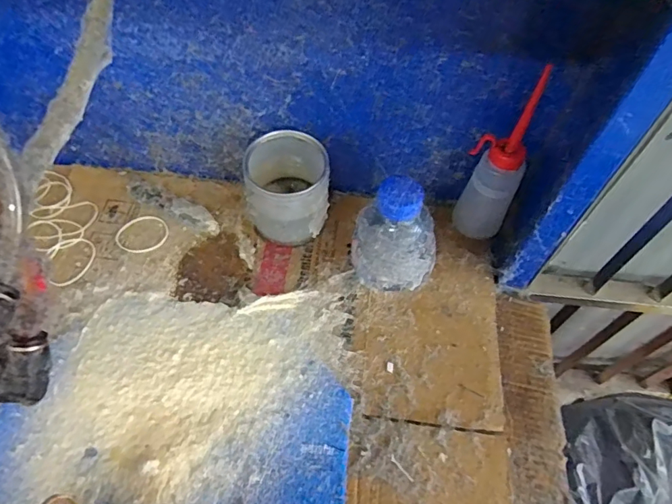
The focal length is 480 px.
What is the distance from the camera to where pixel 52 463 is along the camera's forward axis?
1.240 ft

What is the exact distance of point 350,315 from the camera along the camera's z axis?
1.522ft

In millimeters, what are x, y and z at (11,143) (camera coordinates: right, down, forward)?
(-102, -34, 150)

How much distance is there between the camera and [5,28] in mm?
413

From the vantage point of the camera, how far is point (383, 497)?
0.377 m

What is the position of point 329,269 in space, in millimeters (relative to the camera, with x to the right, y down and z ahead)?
(-7, 18, 494)

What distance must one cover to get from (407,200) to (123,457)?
31.4cm

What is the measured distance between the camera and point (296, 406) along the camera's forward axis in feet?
1.337

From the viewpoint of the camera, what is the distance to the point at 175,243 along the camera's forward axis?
501mm

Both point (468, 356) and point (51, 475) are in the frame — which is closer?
point (51, 475)

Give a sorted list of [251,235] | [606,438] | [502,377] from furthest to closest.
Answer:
1. [606,438]
2. [251,235]
3. [502,377]

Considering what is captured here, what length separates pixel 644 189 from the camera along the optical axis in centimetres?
59.5

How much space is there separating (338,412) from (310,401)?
0.026 m

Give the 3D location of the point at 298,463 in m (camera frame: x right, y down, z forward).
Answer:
(-0.030, 0.171, 0.385)

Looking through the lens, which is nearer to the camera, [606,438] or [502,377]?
[502,377]

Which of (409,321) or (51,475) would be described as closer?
(51,475)

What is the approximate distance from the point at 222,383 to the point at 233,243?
153 mm

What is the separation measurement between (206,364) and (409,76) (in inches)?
12.29

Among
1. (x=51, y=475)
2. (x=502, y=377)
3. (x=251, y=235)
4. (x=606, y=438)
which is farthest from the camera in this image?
(x=606, y=438)

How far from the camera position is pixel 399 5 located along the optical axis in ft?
1.206

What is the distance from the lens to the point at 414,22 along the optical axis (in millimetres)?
378

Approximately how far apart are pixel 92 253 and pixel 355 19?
0.344m

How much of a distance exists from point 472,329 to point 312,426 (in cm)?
17.9
